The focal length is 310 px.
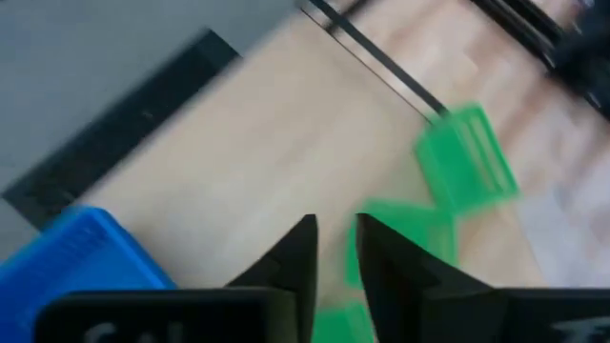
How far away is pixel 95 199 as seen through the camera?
276mm

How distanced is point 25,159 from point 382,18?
1.408 meters

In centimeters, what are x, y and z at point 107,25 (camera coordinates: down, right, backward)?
(-66.5, -89.3, -135.8)

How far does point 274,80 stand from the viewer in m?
0.333

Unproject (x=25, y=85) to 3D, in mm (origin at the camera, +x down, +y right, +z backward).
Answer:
(-365, -1155, -1249)

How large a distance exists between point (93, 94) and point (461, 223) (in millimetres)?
1450

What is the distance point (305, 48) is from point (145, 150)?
201 millimetres

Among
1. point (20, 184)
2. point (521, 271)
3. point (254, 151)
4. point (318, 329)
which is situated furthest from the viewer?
point (20, 184)

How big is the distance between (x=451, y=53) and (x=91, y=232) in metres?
0.602

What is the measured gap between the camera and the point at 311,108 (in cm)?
33.2

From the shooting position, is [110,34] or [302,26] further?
[110,34]

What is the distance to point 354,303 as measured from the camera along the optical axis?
423 millimetres

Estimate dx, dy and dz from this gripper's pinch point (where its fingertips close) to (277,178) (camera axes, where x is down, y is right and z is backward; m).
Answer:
(-0.015, -0.040, -0.199)

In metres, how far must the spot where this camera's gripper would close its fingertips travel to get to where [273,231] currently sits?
0.195

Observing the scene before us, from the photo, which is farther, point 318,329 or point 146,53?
point 146,53

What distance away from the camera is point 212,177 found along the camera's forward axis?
0.977 ft

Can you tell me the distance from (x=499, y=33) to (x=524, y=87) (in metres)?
0.116

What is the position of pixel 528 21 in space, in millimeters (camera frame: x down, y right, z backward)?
(-298, 429, -594)

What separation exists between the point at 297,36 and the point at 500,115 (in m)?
0.412

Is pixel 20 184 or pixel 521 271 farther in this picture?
pixel 20 184

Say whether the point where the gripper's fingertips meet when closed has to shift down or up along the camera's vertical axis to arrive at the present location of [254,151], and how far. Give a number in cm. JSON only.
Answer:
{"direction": "up", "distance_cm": 4.3}

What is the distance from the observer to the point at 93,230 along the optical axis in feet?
0.761

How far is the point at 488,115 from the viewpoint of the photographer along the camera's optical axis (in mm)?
544

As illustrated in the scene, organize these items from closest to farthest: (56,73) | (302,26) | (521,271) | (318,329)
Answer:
(302,26) < (318,329) < (521,271) < (56,73)

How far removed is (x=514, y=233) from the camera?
0.498 meters

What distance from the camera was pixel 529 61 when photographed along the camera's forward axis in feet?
1.929

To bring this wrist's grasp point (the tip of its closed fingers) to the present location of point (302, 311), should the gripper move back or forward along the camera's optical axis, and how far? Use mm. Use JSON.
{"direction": "back", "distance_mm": 48}
